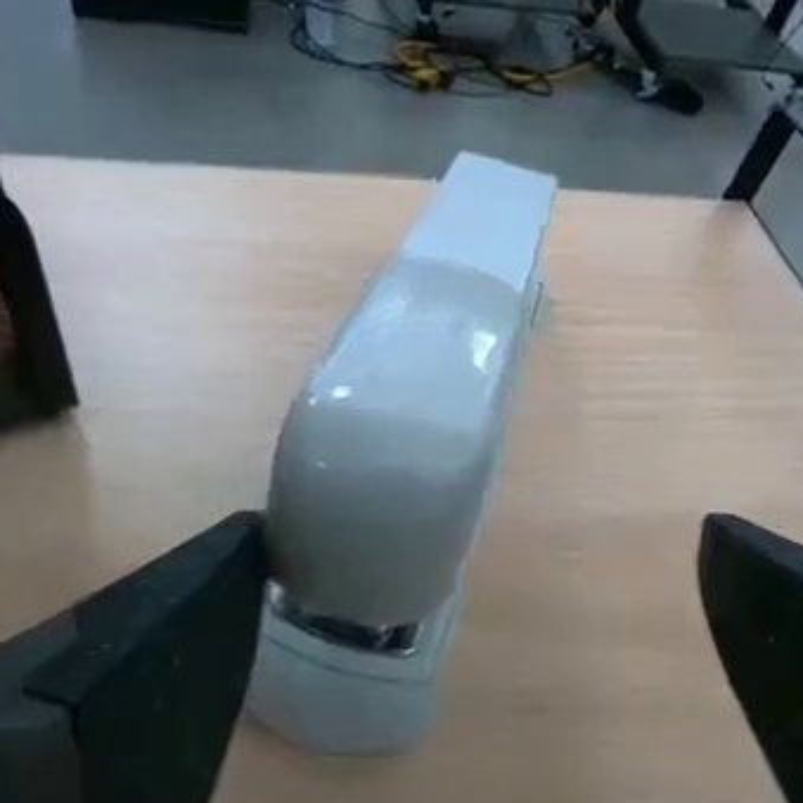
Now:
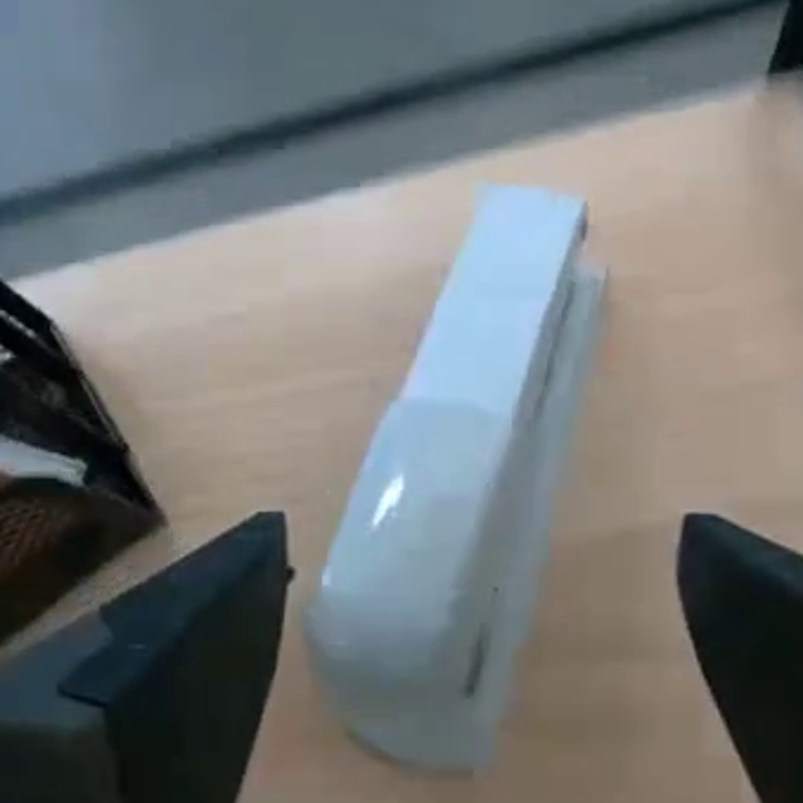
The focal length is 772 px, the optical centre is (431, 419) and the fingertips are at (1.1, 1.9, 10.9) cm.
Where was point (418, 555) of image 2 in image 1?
[434, 371]
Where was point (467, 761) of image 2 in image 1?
[402, 742]
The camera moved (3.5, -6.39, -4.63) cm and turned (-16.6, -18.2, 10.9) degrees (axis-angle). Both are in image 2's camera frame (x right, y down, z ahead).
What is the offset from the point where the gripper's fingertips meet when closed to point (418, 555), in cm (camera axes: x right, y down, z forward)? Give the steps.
In image 1: (434, 371)
Lens distortion: small
With the camera's turn undone = (434, 371) rotated by (16.6, 18.2, -10.9) degrees = (663, 101)
Shift in y = 101 − 555 = -454 px
Pixels from centre = 101 − 419 = -318 px
Depth = (focal length × move down − pixels from centre × move ahead) / shift = (772 × (-6.39) − (-318) × (-4.63)) / (-454) = (-4933.08 − 1472.34) / (-454) = -6405.42 / (-454) = 14.1 cm
Right of the camera = (x − centre x) × depth / focal length = (418 − 431) × 14.1 / 772 = -0.2 cm
Down from the camera = (y − centre y) × depth / focal length = (555 − 419) × 14.1 / 772 = 2.5 cm
Offset = (right, down, depth) − fingertips = (-0.2, 2.5, 14.1) − (1.1, 1.9, 10.9) = (-1.3, 0.6, 3.2) cm
Between the fingers? no
